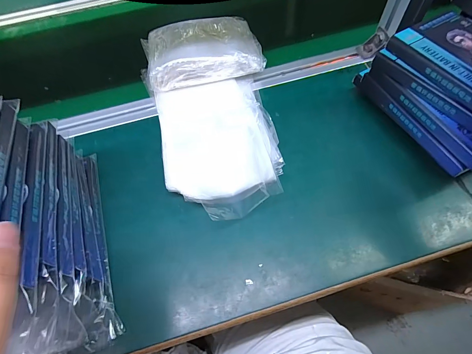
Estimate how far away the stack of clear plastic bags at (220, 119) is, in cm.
38.8
